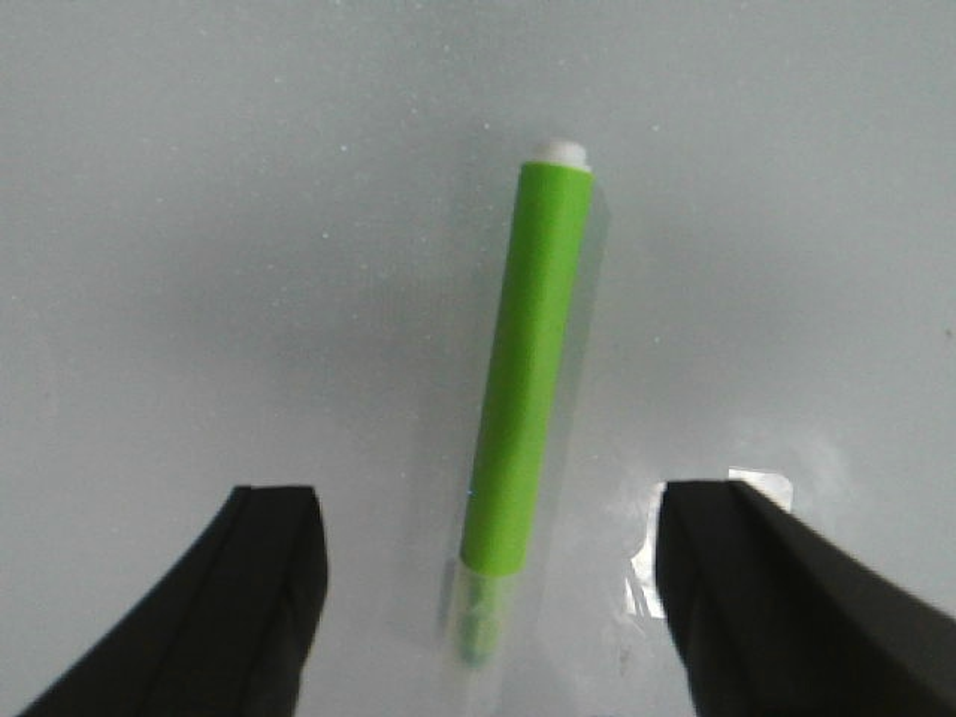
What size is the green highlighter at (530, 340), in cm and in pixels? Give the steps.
Real size ≈ 12.9 cm
Opposite edges: (478, 666), (562, 141)
Size in pixels = √((562 - 478)² + (666 - 141)²) = 532 px
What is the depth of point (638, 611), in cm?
17.7
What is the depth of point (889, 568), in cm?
16.7
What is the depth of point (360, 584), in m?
0.186
